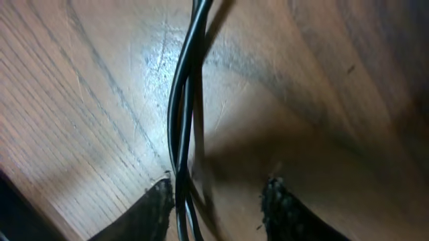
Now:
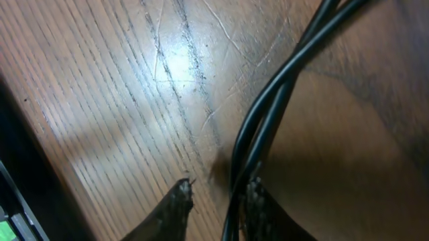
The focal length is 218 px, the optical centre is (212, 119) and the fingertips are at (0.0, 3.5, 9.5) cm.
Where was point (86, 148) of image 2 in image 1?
[57, 185]
